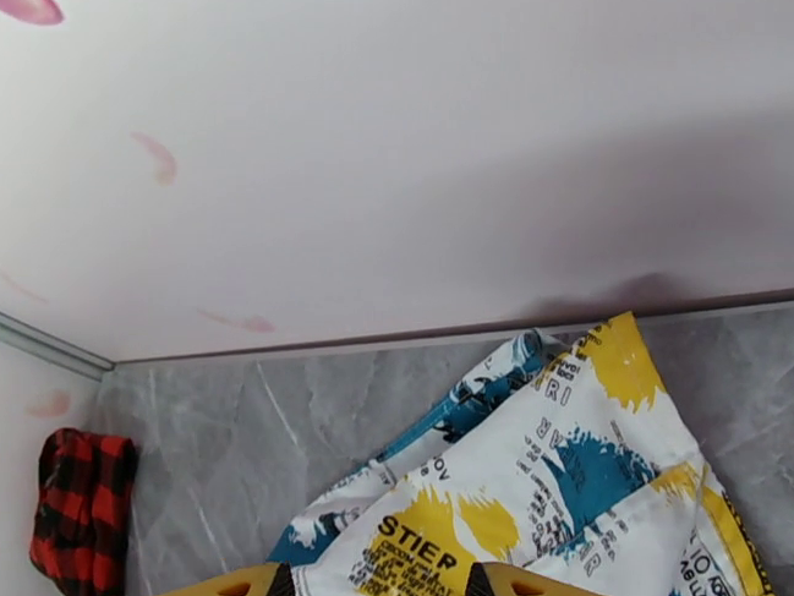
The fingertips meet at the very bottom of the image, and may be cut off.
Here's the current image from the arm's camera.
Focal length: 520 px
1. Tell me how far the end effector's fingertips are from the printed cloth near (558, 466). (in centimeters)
Close to 14.2 centimetres.
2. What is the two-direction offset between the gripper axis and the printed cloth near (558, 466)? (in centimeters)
Go 7.6 centimetres to the right and 6.4 centimetres down.
